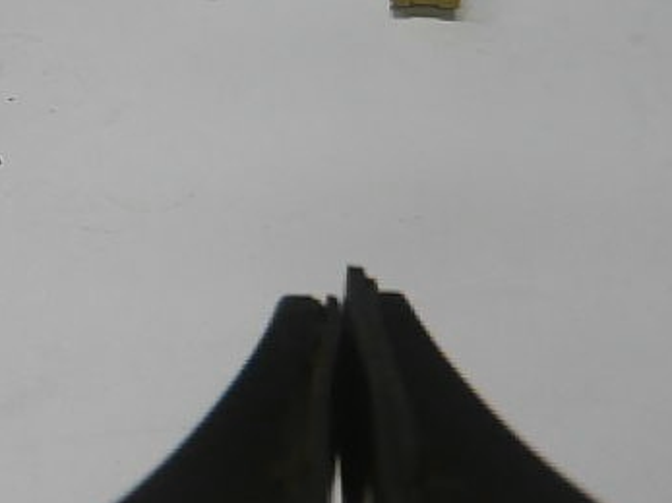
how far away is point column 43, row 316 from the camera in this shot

about 36 centimetres

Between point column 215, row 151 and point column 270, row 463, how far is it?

about 33 centimetres

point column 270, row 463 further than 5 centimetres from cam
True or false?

true

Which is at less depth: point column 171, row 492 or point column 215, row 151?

point column 171, row 492

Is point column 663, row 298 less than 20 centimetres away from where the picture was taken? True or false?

false

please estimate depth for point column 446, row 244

about 38 centimetres

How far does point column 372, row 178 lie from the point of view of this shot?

about 40 centimetres

